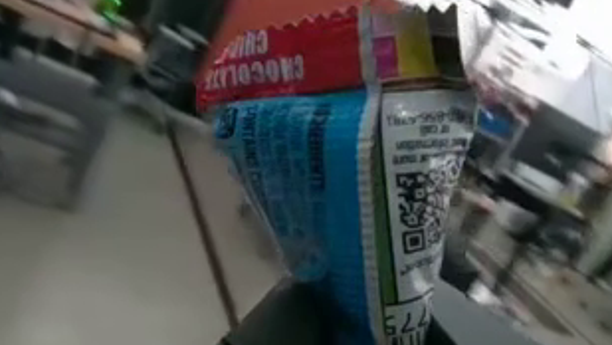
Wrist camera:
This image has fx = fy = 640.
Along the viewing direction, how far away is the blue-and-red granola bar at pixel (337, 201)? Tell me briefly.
The blue-and-red granola bar at pixel (337, 201) lies at roughly 8.3cm from the camera.
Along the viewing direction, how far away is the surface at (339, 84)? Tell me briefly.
The surface at (339, 84) lies at roughly 8.5cm from the camera.
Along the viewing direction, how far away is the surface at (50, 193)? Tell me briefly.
The surface at (50, 193) lies at roughly 299.5cm from the camera.
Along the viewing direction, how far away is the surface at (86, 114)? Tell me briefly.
The surface at (86, 114) lies at roughly 289.2cm from the camera.
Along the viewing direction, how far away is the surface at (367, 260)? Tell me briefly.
The surface at (367, 260) lies at roughly 8.2cm from the camera.
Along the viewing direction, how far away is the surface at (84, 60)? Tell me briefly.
The surface at (84, 60) lies at roughly 293.4cm from the camera.
